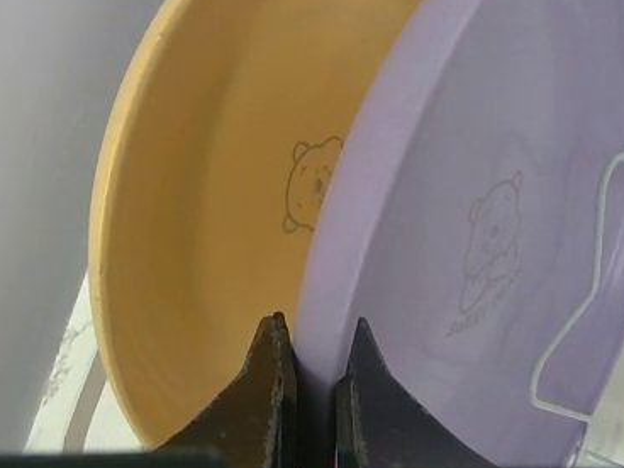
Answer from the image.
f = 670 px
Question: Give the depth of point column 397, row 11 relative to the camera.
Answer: Roughly 8.5 inches.

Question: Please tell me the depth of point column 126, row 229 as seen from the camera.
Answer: Roughly 6.0 inches.

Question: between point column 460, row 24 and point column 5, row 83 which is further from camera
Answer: Point column 5, row 83.

